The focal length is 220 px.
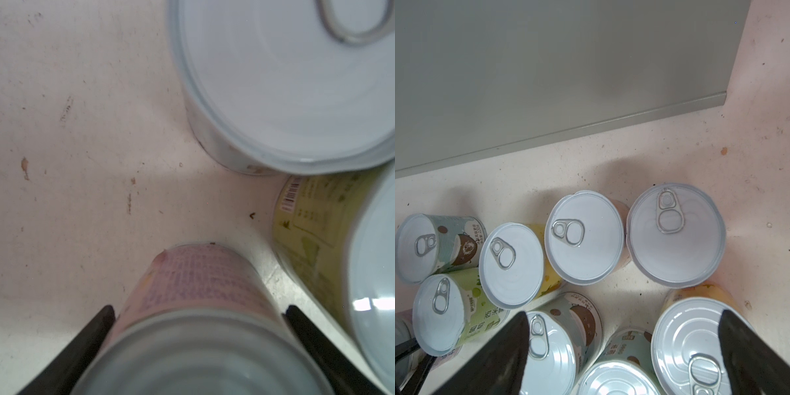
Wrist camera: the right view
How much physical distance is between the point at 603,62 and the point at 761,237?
0.195 m

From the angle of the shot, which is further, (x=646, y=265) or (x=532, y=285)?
(x=532, y=285)

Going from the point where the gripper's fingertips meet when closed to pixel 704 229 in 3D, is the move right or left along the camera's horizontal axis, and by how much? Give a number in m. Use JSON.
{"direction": "right", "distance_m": 0.072}

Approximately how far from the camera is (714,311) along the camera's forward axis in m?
0.145

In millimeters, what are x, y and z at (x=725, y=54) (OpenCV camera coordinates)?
(99, -100, 153)

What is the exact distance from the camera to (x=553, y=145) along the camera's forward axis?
0.961 feet

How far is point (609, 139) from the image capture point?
0.857ft

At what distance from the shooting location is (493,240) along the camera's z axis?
0.233m

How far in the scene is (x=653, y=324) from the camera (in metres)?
0.215

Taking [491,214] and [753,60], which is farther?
[491,214]

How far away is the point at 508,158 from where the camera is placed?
32.0 centimetres

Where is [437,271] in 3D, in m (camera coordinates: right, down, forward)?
(-0.169, 0.077, 0.270)

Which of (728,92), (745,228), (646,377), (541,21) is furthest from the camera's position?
(728,92)

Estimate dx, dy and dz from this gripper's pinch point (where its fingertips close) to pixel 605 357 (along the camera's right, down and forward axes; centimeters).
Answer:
(0.1, 7.1, 8.5)

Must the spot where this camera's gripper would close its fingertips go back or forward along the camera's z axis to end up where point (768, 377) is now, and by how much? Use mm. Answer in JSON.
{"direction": "back", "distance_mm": 36}

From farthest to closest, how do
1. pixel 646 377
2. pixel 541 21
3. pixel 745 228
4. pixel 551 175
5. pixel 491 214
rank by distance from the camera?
pixel 491 214 > pixel 551 175 > pixel 745 228 > pixel 646 377 > pixel 541 21

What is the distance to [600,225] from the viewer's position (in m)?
0.187

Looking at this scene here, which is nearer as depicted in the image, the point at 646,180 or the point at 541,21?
the point at 541,21

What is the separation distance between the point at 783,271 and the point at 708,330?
9.5 centimetres

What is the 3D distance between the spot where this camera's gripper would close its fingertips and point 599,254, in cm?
9.2

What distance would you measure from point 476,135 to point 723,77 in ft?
0.871

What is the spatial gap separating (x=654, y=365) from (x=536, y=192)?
216mm

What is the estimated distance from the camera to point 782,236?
178 mm

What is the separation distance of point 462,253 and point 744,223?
0.314 metres

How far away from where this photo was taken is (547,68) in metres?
0.169

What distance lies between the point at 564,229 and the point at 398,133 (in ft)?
0.692

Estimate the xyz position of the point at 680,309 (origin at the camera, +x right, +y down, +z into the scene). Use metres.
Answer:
(0.064, 0.077, 0.155)
